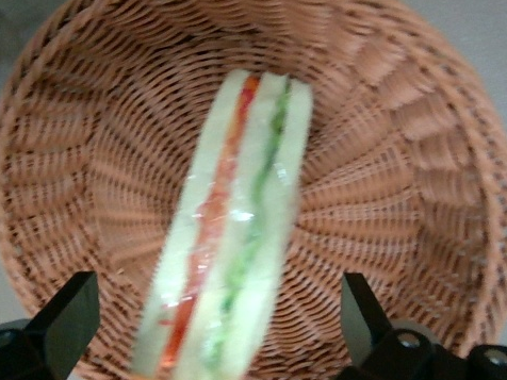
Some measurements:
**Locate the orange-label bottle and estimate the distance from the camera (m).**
Not in frame

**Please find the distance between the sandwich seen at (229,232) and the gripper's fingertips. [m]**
0.019

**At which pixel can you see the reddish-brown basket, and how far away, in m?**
(443,162), 0.208m

